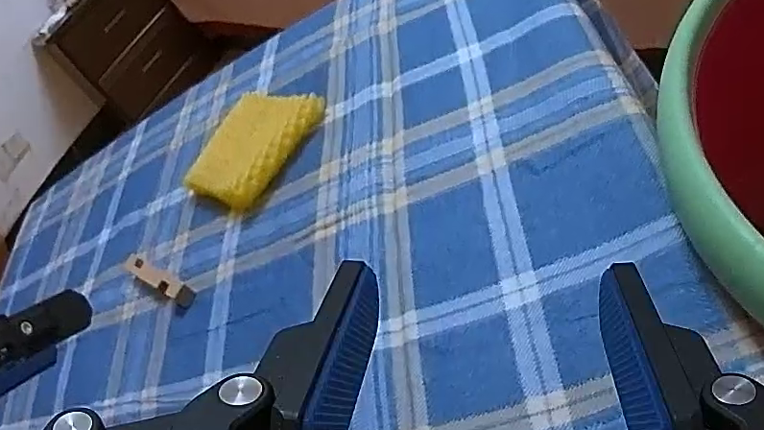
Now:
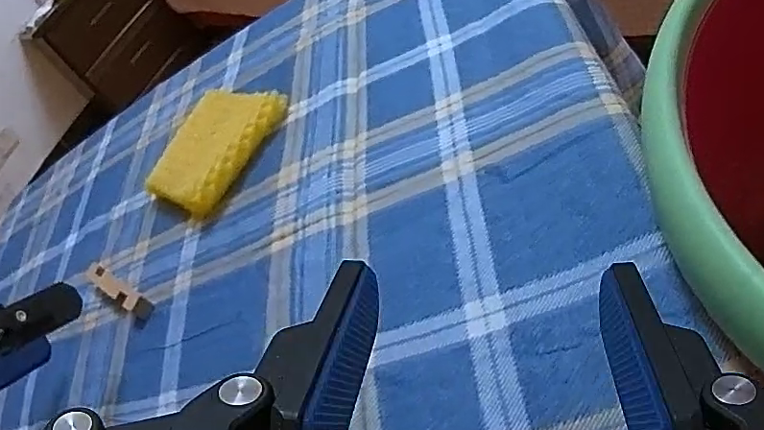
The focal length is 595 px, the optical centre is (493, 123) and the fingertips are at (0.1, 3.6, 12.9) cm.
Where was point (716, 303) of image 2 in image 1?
[731, 279]
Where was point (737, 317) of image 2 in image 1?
[752, 290]
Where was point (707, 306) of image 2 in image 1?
[723, 282]
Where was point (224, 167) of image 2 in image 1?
[265, 163]
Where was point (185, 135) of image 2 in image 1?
[223, 135]
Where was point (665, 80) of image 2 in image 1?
[678, 84]
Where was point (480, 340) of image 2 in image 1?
[516, 311]
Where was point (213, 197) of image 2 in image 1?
[255, 191]
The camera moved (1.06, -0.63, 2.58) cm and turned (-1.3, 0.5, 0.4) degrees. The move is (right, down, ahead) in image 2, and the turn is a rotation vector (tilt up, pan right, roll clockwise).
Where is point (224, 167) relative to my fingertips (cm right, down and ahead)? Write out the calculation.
Match in image 1: (265, 163)
Lens distortion: too large to triangulate
Depth ≈ 28.1 cm
Right of the camera ≈ -13.8 cm
Down from the camera ≈ 2.3 cm
From the fingertips = (right, down, depth) - fingertips = (-13.8, 2.3, 28.1) - (0.1, 3.6, 12.9) = (-13.9, -1.3, 15.2) cm
Between the fingers? no
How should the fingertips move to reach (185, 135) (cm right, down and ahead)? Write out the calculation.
Match in image 1: (223, 135)
Lens distortion: too large to triangulate
Depth ≈ 31.9 cm
Right of the camera ≈ -18.3 cm
Down from the camera ≈ 0.7 cm
From the fingertips = (right, down, depth) - fingertips = (-18.3, 0.7, 31.9) - (0.1, 3.6, 12.9) = (-18.4, -2.9, 19.0) cm
Between the fingers? no
